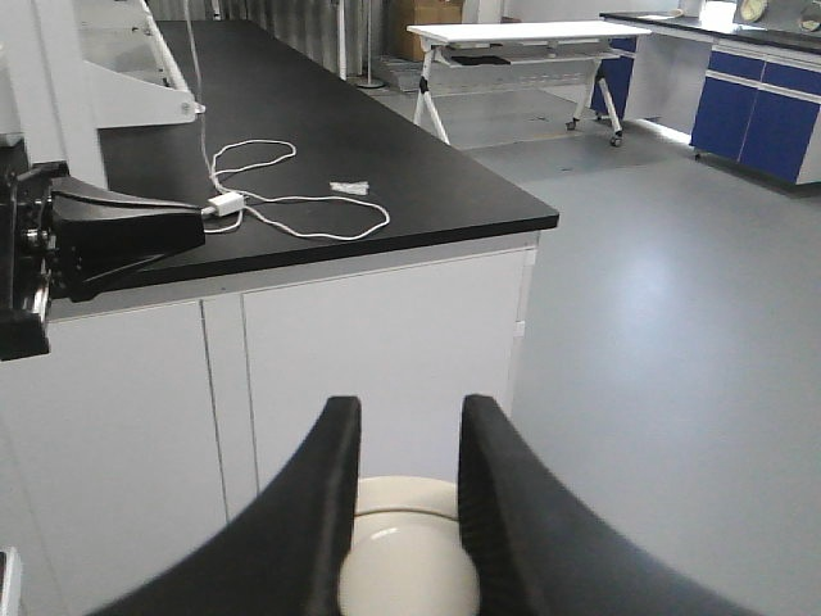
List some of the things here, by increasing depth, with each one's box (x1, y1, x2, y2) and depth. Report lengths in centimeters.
blue cabinet: [740, 91, 818, 182]; 346.0 cm
blue cabinet: [690, 77, 758, 160]; 374.9 cm

